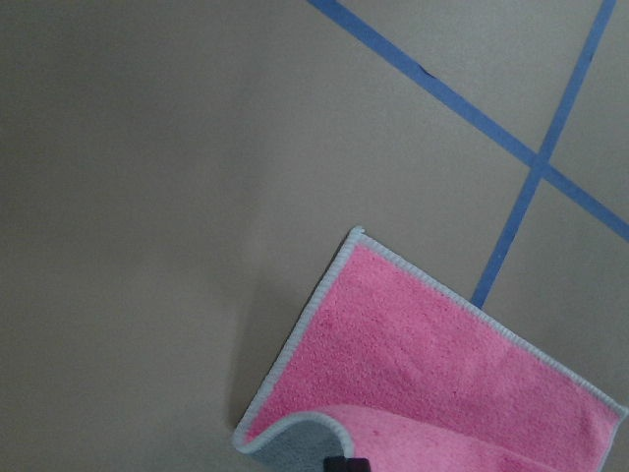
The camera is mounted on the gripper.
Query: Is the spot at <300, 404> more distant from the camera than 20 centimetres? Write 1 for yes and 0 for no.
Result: 1
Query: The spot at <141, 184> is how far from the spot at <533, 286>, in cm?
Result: 24 centimetres
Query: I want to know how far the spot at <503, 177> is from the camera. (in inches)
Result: 11 inches
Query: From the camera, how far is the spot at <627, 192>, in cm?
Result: 31 centimetres
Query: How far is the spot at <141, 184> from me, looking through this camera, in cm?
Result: 22 centimetres
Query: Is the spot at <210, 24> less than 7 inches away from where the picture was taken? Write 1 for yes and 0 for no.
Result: 0
